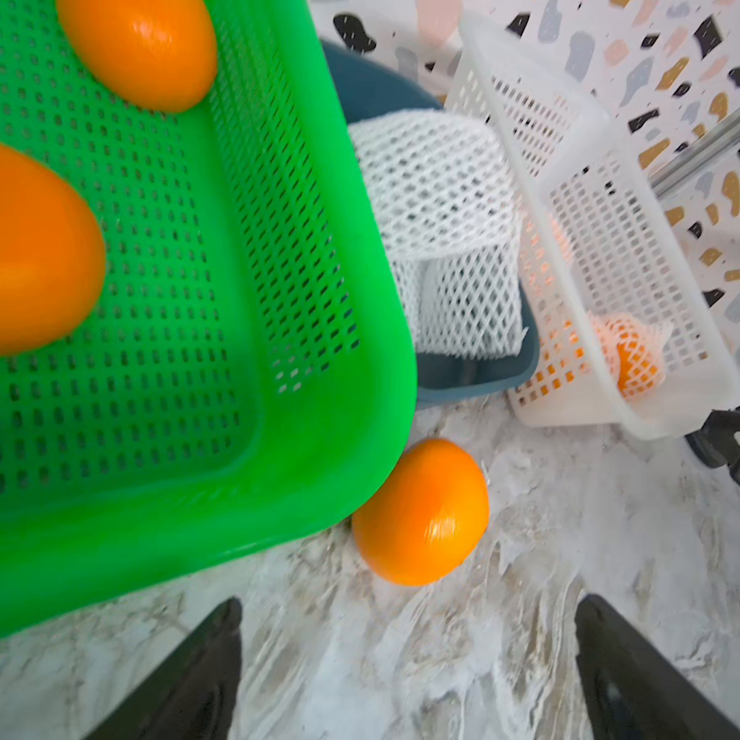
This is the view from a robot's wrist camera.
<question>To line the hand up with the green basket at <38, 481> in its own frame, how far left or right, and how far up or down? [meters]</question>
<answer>Left: 0.149 meters, down: 0.020 meters.</answer>
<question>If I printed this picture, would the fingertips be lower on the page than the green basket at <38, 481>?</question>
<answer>Yes.</answer>
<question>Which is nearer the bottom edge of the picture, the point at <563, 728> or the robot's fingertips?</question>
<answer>The point at <563, 728>.</answer>
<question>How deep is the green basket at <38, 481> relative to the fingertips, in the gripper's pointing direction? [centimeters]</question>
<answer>7.1 centimeters.</answer>
